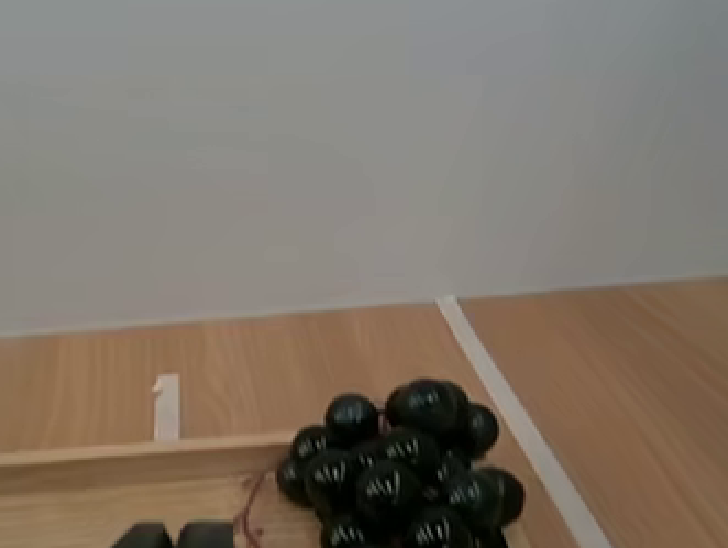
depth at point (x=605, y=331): 20 in
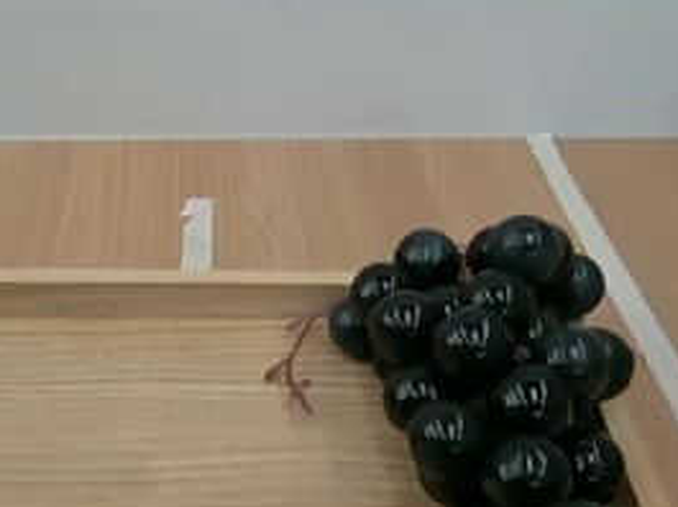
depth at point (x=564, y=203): 18 in
